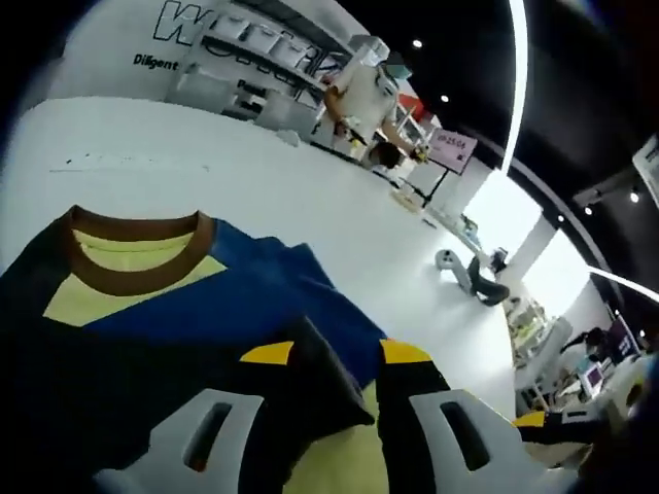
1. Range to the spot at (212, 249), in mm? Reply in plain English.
The distance between the lens and the spot at (212, 249) is 159 mm.
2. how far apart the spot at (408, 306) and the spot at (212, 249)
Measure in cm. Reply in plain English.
The spot at (212, 249) lies at a distance from the spot at (408, 306) of about 24.3 cm.
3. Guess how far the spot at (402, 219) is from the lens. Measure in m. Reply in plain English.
The spot at (402, 219) lies at roughly 0.713 m from the camera.
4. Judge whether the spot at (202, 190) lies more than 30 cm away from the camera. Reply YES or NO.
NO
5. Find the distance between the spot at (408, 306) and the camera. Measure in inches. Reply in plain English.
From the lens, the spot at (408, 306) is about 10.8 in away.
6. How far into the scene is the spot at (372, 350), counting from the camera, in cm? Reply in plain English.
Along the camera's viewing axis, the spot at (372, 350) is 15.9 cm out.
